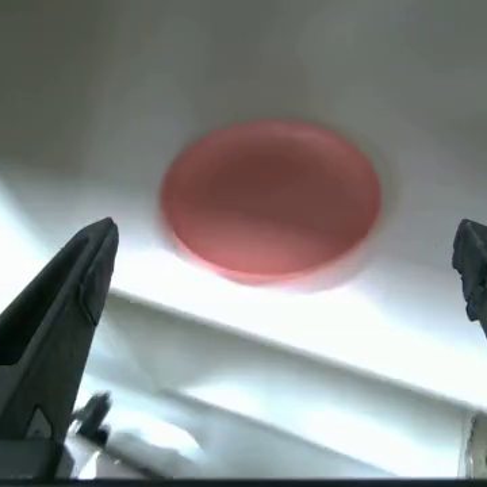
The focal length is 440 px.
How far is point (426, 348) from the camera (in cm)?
27.5
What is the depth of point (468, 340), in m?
0.275
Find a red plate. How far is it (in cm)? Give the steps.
Pixel: (269, 194)
Opposite edges: (164, 212), (379, 188)
Apparent size = √((379 − 164)² + (212 − 188)²) = 216 px
Physical size ≈ 16.1 cm
Distance from the camera = focal length × physical size / apparent size = 440 × 16.1 / 216 = 32.8 cm
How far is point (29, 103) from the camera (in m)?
0.437
